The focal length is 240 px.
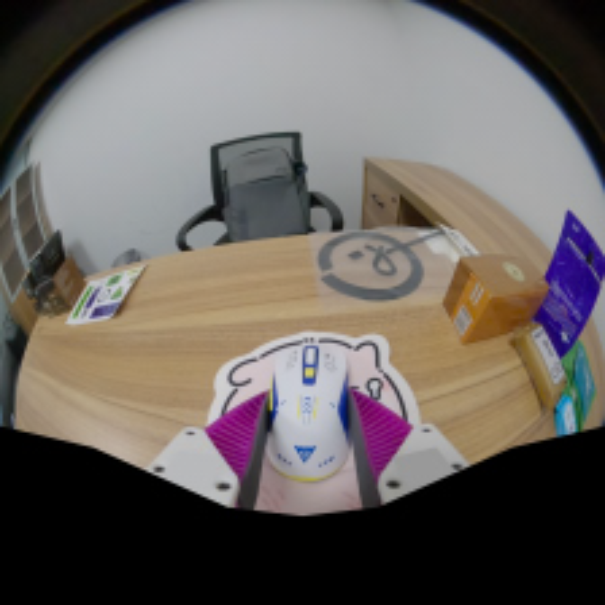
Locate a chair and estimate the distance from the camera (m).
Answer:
(266, 190), 0.843 m

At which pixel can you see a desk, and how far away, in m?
(190,311), 0.293 m

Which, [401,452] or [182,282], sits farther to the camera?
[182,282]

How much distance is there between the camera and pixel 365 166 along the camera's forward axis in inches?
37.92

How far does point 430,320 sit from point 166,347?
1.060 ft

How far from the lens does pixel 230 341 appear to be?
0.25 meters

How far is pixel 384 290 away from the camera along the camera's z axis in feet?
0.97

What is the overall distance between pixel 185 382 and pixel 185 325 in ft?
0.28

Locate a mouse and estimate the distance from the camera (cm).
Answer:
(309, 387), 15.9 cm

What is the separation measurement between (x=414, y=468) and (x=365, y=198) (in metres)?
1.16

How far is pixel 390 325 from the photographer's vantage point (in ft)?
0.84

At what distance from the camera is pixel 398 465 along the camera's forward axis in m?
0.07

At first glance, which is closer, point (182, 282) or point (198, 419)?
point (198, 419)

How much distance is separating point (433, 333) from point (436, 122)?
5.018 ft

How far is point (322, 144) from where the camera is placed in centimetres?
119.7

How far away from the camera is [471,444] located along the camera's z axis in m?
0.14

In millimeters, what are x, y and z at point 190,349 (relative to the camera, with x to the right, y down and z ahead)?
(-130, 55, 248)

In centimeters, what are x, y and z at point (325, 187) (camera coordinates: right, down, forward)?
(14.4, -73.3, 139.3)

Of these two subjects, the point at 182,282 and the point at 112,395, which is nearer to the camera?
the point at 112,395

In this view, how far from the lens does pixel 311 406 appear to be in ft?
0.49
